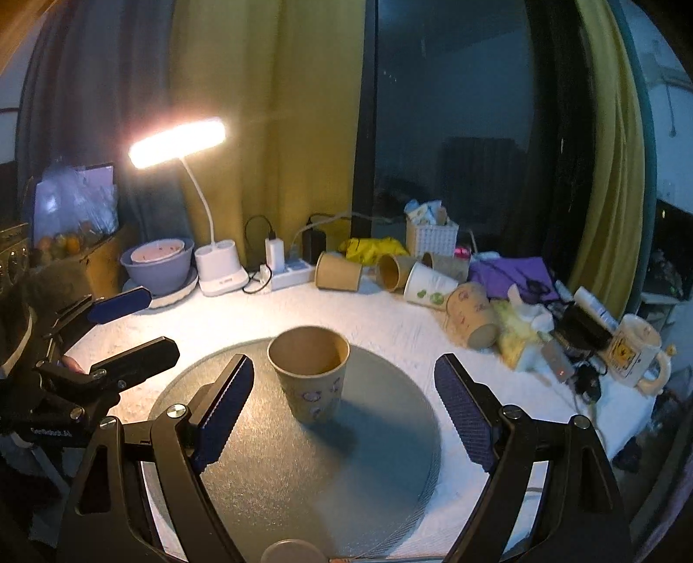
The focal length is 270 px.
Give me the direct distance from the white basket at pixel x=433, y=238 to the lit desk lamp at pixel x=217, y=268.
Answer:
Around 44.1 cm
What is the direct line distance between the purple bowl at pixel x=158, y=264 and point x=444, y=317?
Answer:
Around 49.8 cm
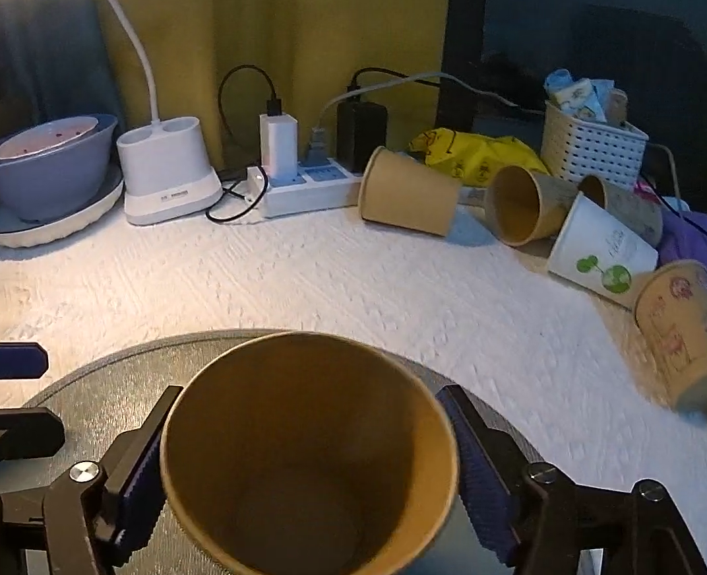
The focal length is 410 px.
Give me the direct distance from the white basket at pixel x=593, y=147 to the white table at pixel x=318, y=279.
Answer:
Around 29.6 cm
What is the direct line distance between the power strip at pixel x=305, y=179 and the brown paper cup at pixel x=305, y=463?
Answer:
Around 27.9 cm
